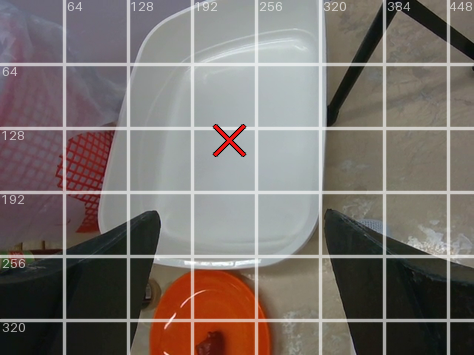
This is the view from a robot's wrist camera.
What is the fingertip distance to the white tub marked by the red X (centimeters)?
27 centimetres
